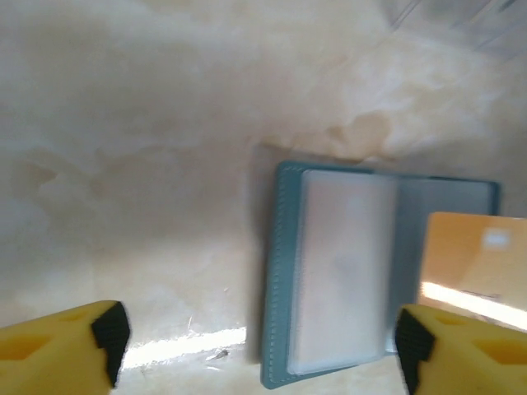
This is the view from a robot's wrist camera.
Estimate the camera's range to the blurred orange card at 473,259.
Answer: 14.1 cm, roughly.
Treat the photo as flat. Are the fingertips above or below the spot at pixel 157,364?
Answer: The fingertips appear above the spot at pixel 157,364 in the photo.
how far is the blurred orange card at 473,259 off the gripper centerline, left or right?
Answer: 9.4 cm right.
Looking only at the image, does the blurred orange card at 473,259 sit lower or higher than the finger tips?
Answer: The blurred orange card at 473,259 is higher in the image.
